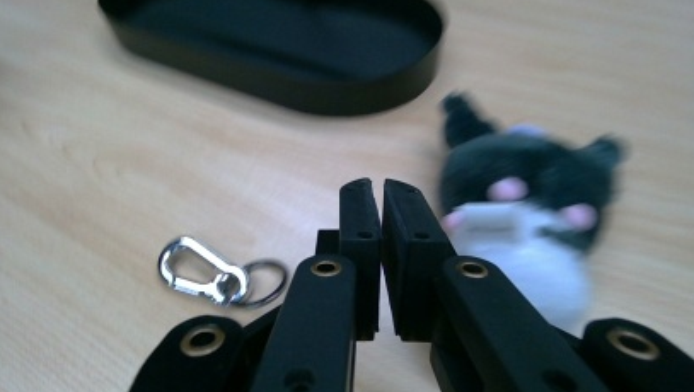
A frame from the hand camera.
Who's closer to the camera, the plush cat at (531, 212) or the surface at (222, 184)?
=> The plush cat at (531, 212)
Distance of the silver carabiner at (193, 268) from camera < 3 inches?
=> No
I'm wondering how far the surface at (92, 208) is from the surface at (222, 184).
=> Approximately 2.8 inches
Depth-wise, the surface at (691, 266) or the surface at (92, 208): which comes first?
=> The surface at (691, 266)
